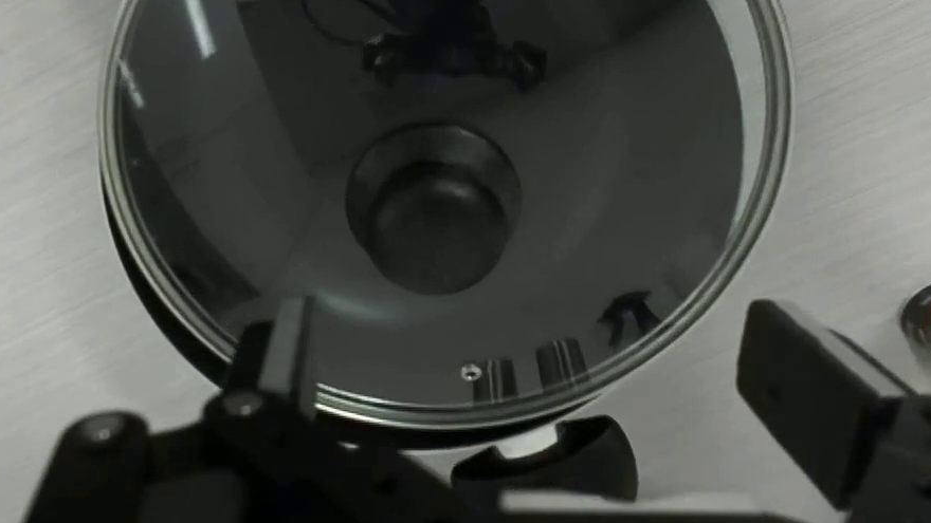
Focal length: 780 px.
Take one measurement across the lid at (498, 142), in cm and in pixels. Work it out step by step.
Physical size ≈ 24.8 cm
Opposite edges: (104, 142), (786, 142)
Apparent size = 786 - 104 = 682 px
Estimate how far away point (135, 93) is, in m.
0.299
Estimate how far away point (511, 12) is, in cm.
36.3
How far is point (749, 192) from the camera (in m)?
0.282
